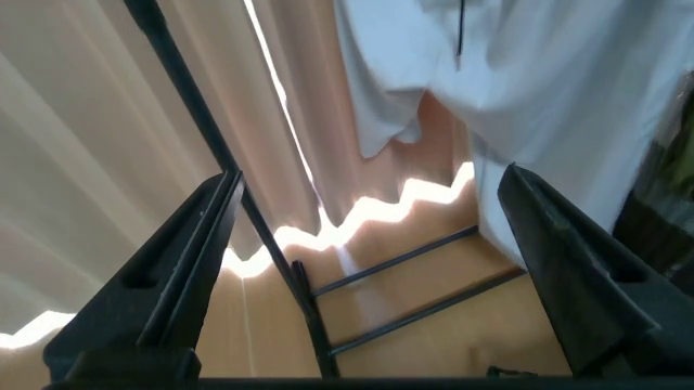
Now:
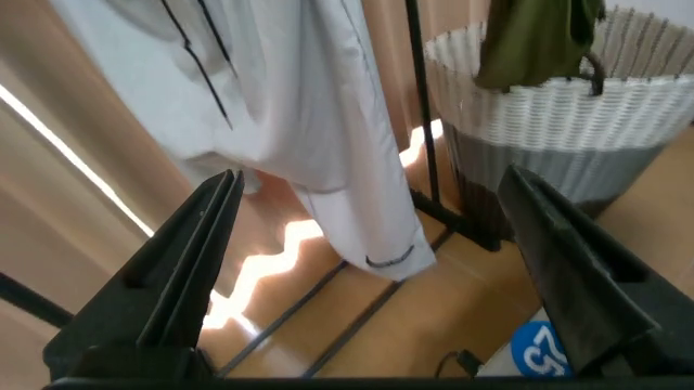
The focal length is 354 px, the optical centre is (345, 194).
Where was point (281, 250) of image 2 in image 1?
[396, 202]
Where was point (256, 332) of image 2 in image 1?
[354, 268]
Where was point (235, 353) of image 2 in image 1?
[331, 279]
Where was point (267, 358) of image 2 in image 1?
[357, 295]
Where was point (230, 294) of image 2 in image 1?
[339, 224]
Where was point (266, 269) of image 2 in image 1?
[376, 214]
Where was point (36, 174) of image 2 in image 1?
[242, 61]
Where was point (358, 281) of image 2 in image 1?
[464, 257]
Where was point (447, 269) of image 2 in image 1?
hidden
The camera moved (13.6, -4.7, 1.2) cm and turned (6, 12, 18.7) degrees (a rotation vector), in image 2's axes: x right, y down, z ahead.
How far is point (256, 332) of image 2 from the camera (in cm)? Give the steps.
Match in image 1: (354, 268)
Lens distortion: small
Corrected for the turn = (354, 268) rotated by (-6, -12, -18.7) degrees = (310, 313)
Parallax in x = 310 - 256 = 54 px
Pixels from centre = 310 - 345 = -35 px
Depth = (focal length · move right - pixels from centre · move ahead) / parallax = (354 · 13.6 - (-35) · 1.2) / 54 = (4814.4 - (-42)) / 54 = 4856.4 / 54 = 89.9 cm
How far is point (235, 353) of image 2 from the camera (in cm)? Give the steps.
Match in image 1: (331, 279)
Lens distortion: small
Corrected for the turn = (331, 279) rotated by (-6, -12, -18.7) degrees = (291, 334)
Parallax in x = 291 - 235 = 56 px
Pixels from centre = 291 - 345 = -54 px
Depth = (focal length · move right - pixels from centre · move ahead) / parallax = (354 · 13.6 - (-54) · 1.2) / 56 = (4814.4 - (-64.8)) / 56 = 4879.2 / 56 = 87.1 cm
